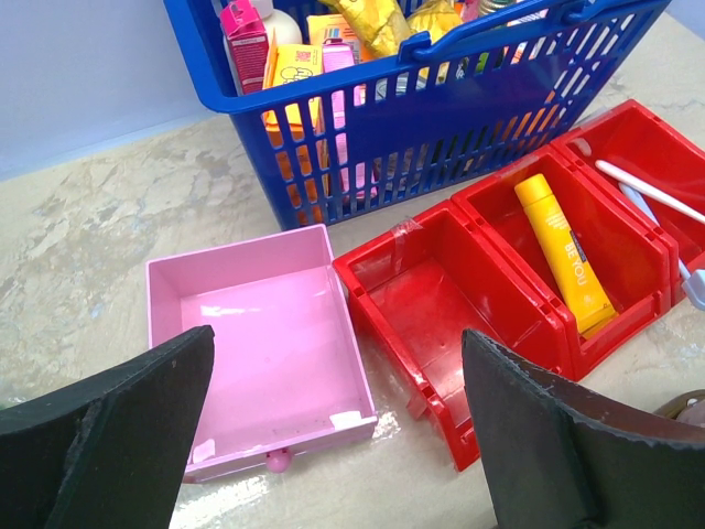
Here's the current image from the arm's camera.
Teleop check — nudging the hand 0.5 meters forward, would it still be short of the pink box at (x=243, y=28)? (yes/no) no
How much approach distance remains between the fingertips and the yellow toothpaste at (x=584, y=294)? Looks like 16.2 centimeters.
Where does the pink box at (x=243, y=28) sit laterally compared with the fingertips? 8.3 centimeters to the left to line up with the pink box at (x=243, y=28).
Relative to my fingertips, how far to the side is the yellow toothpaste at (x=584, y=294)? About 21.7 centimeters to the right.
